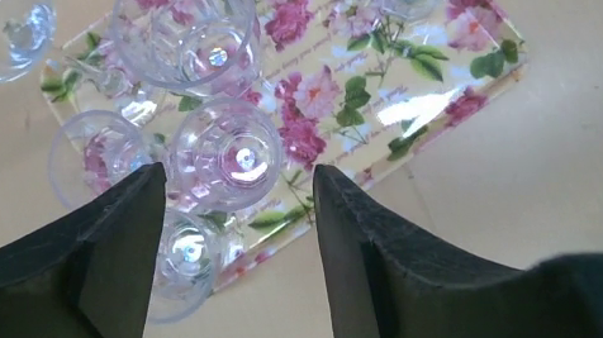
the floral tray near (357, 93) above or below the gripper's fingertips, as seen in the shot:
Above.
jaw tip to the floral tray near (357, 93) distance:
0.213 metres.
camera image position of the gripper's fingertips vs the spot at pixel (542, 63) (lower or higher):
Lower.
